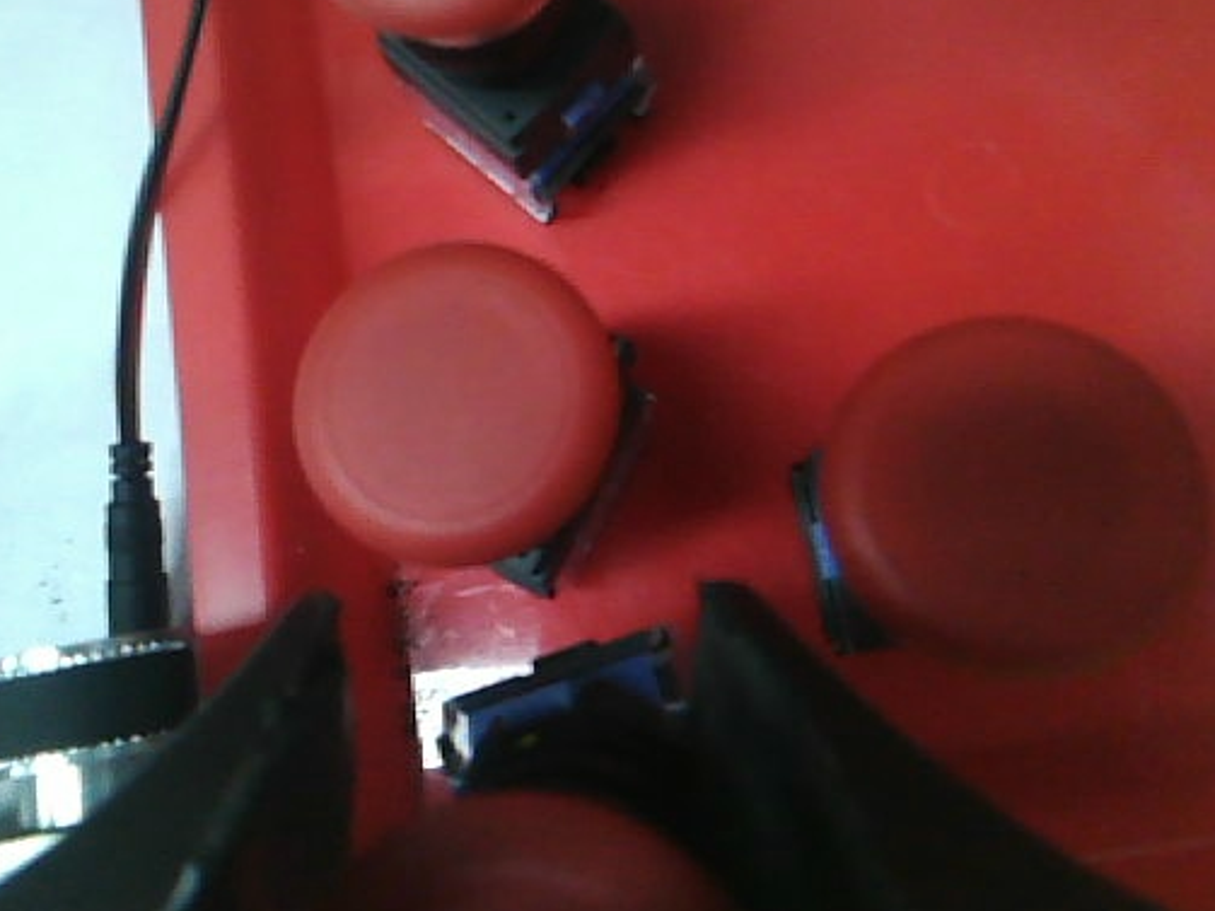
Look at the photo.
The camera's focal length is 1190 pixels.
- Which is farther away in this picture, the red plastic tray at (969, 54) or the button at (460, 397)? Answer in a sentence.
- Checking the red plastic tray at (969, 54) against the button at (460, 397), the farther from the camera turns out to be the red plastic tray.
